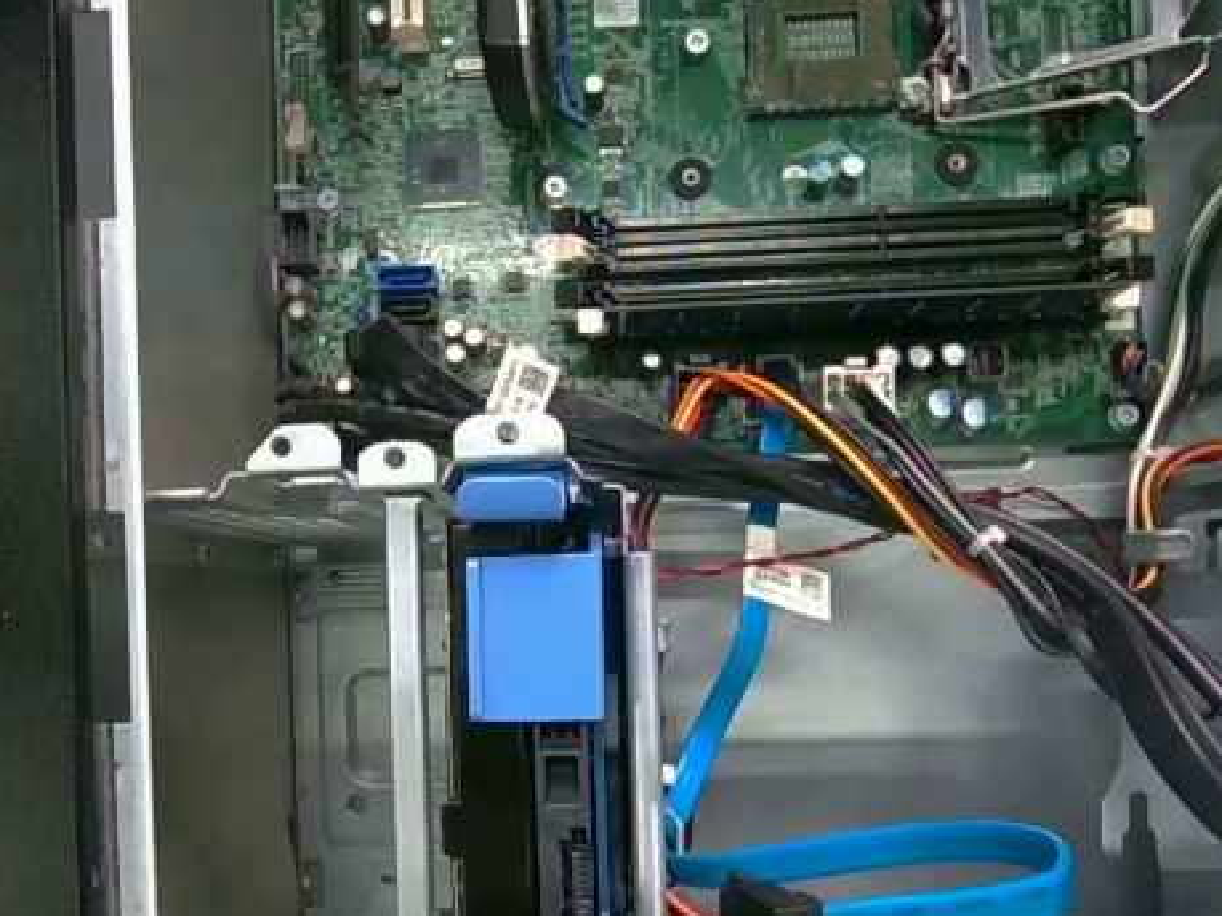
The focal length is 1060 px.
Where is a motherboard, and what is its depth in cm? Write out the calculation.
Pixel: (645, 163)
Edge pixels: (278, 199), (1138, 199)
Size in pixels = 1138 - 278 = 860 px
Real size: about 24.0 cm
Depth = focal length * real size / size in pixels = 1060 * 24.0 / 860 = 29.6 cm
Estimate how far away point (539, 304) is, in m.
0.304
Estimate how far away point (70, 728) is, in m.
0.154
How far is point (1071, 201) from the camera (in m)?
0.289
